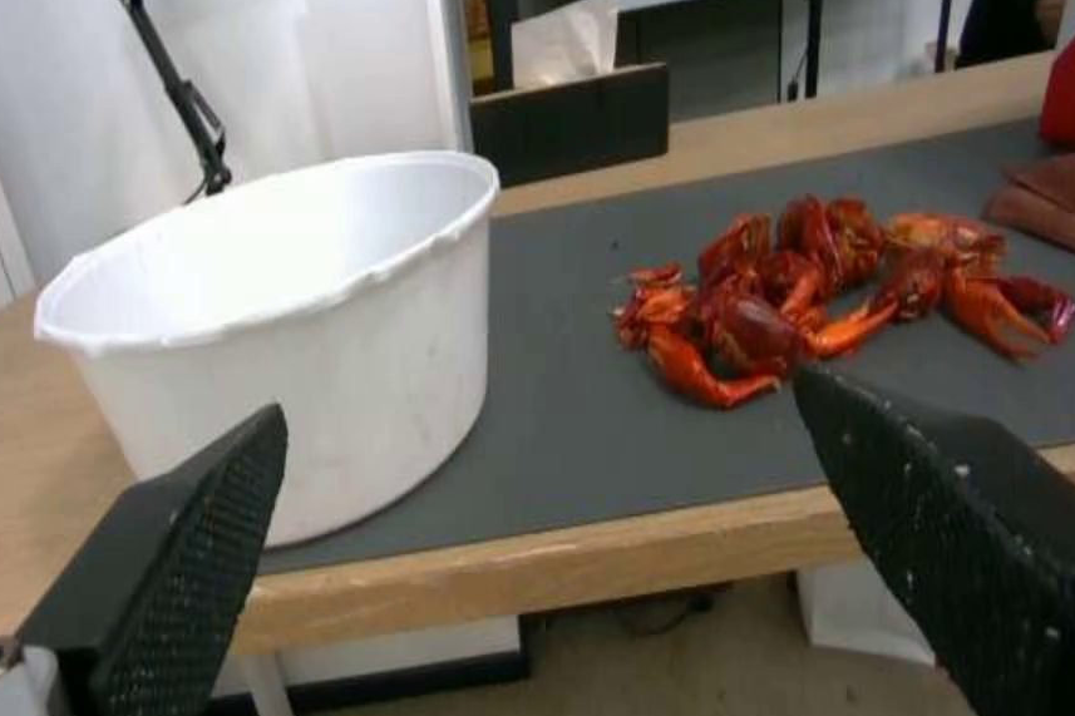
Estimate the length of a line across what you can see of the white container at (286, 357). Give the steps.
Physical size ≈ 17.9 cm
Edge pixels: (111, 424), (487, 281)
Size in pixels = sqrt((487 - 111)^2 + (424 - 281)^2) = 402 px
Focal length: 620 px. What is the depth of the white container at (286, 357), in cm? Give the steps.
Depth = focal length * physical size / size in pixels = 620 * 17.9 / 402 = 27.6 cm
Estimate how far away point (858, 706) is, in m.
1.01
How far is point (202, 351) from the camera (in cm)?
24.1
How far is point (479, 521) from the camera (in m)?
0.28
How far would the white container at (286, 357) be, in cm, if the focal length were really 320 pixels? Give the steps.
Depth = focal length * physical size / size in pixels = 320 * 17.9 / 402 = 14.2 cm
